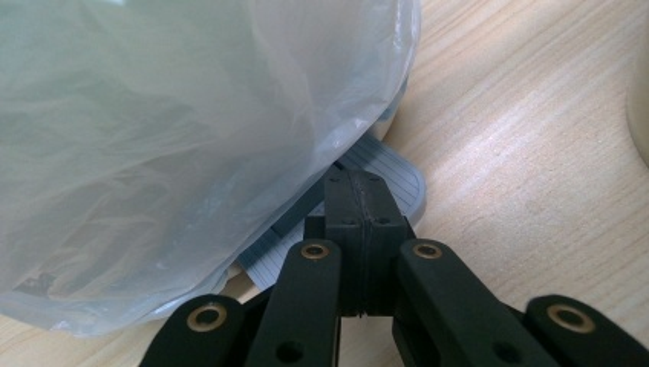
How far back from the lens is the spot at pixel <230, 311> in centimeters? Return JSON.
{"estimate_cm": 5.7}
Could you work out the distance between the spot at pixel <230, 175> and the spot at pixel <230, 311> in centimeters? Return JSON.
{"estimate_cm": 3.8}
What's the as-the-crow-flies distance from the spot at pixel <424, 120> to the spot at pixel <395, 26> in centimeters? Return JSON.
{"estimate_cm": 6.0}
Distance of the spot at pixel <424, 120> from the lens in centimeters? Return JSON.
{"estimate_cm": 14.7}
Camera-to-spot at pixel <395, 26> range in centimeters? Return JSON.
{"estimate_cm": 9.5}
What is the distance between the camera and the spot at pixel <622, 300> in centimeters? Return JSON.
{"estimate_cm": 8.7}
